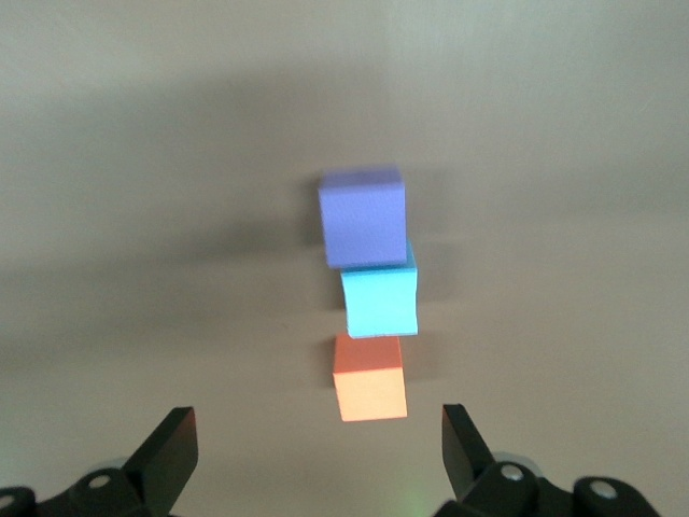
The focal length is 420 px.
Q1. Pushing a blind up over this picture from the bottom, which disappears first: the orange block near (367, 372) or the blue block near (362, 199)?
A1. the orange block

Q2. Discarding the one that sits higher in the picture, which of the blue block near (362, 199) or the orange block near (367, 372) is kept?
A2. the orange block

